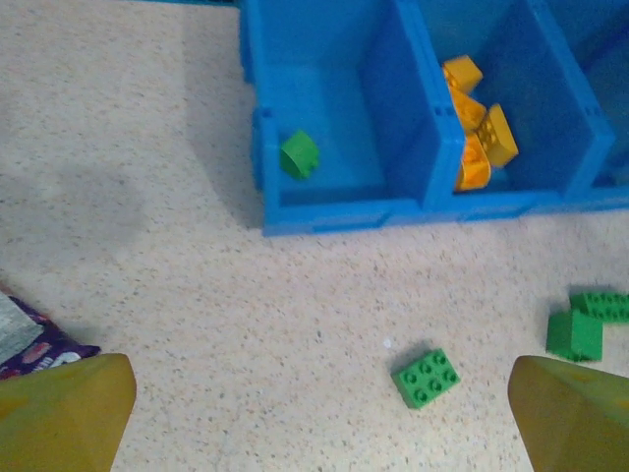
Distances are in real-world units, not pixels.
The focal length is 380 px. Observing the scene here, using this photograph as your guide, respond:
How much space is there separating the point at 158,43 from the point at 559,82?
42.4cm

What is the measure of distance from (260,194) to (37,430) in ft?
1.070

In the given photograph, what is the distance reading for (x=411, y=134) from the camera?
1.140ft

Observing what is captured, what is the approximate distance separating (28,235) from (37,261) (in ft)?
0.085

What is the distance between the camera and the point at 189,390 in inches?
12.02

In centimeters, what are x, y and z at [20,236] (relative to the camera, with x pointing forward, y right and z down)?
(32.6, -25.4, 0.1)

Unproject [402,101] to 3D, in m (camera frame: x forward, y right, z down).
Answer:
(0.360, 0.083, -0.126)

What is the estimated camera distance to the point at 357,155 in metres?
0.417

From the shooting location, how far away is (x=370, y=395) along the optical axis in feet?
1.077

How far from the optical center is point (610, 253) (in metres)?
0.432

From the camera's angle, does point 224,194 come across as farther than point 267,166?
Yes

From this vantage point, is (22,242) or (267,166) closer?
(267,166)

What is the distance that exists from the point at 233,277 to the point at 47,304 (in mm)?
151

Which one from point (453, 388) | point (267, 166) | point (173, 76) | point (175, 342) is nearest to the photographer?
point (267, 166)

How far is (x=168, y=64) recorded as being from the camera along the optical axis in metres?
0.421

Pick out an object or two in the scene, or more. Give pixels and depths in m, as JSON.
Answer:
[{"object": "purple packet", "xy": [34, 339], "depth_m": 0.282}]

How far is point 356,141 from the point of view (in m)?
0.424

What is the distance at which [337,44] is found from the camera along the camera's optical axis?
42.9 cm
